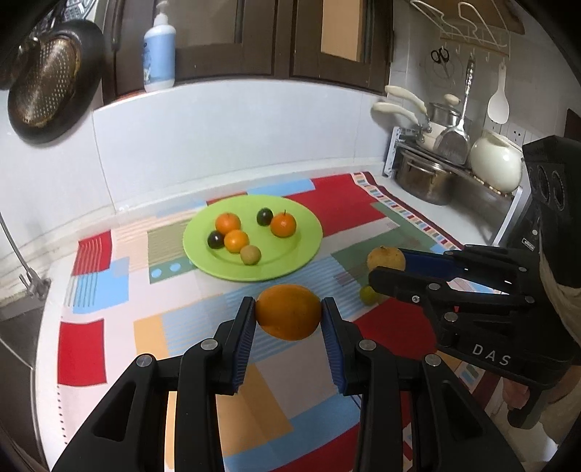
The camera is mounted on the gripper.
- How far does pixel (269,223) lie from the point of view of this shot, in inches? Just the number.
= 14.7
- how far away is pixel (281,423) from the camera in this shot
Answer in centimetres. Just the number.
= 15.4
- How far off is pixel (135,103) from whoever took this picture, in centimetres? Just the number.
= 24.7
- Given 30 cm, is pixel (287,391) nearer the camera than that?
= yes
